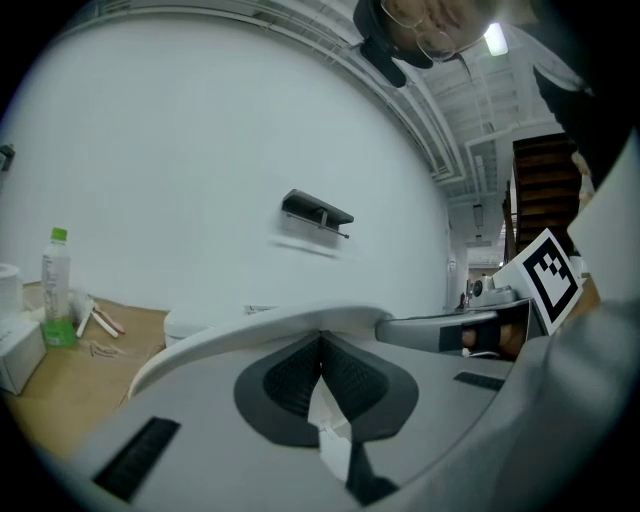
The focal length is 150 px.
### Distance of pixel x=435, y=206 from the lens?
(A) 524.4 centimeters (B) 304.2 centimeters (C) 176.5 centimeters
(C) 176.5 centimeters

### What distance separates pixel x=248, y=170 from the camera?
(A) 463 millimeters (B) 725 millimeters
(A) 463 millimeters

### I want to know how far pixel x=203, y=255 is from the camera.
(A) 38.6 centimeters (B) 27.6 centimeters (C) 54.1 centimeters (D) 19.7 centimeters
(A) 38.6 centimeters

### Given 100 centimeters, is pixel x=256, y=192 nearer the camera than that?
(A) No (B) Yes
(B) Yes

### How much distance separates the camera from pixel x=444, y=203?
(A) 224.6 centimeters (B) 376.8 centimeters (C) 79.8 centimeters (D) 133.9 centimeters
(A) 224.6 centimeters

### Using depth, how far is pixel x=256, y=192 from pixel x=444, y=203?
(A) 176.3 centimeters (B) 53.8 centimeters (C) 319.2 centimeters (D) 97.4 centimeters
(C) 319.2 centimeters

